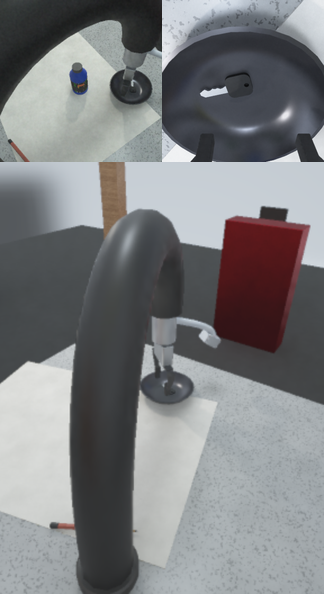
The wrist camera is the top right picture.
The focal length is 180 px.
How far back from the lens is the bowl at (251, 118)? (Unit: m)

0.172 m

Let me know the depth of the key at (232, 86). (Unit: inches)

5.8 in

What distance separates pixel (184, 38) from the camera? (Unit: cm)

13.4 cm

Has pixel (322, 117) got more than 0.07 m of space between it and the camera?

Yes

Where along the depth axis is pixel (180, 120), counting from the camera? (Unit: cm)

15.4 cm

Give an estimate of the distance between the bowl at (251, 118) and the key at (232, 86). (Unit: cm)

4.3 cm

